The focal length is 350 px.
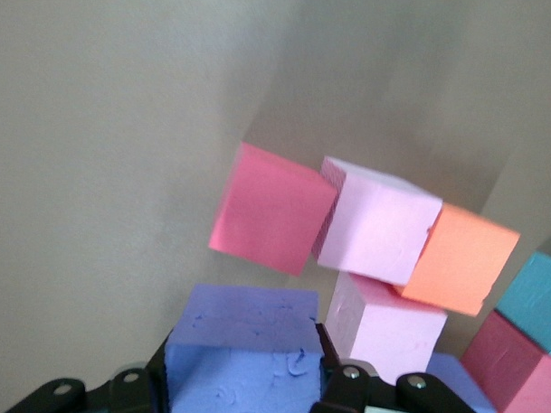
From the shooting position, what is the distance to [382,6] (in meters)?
0.228

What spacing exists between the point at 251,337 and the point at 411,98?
7.96 inches

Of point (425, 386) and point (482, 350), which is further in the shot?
point (482, 350)

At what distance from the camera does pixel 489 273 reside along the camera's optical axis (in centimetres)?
22.3

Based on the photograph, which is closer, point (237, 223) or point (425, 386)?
point (425, 386)

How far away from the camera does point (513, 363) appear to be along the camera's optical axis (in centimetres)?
27.6

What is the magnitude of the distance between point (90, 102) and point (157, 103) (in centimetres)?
4.4

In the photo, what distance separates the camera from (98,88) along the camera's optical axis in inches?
8.96

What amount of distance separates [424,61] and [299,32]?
0.291ft

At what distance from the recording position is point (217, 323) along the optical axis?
0.437ft

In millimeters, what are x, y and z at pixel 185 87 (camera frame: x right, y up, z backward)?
(-60, 79, -232)

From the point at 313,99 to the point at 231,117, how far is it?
58mm

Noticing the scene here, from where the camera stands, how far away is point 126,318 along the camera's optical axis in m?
0.280

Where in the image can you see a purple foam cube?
[240,354]

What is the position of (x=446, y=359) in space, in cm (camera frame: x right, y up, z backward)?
(15.5, -13.9, -31.6)

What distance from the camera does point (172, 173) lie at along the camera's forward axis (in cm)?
24.9

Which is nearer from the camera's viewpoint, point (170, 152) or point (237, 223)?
point (237, 223)

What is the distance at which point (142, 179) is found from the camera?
0.248 metres
